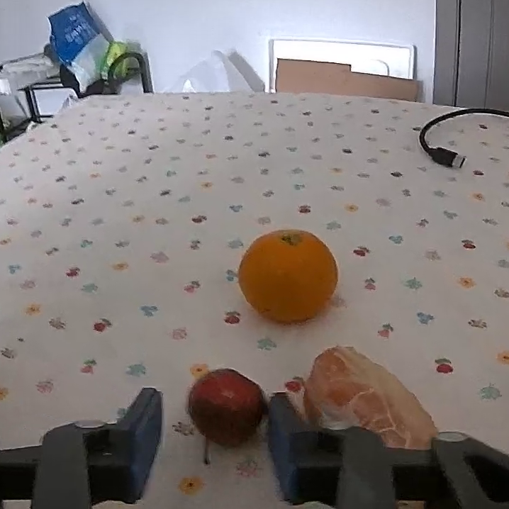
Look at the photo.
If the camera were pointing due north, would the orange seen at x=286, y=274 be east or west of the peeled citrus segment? west
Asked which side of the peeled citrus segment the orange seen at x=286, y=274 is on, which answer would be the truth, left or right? left
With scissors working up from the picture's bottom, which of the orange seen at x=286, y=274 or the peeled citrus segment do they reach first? the peeled citrus segment
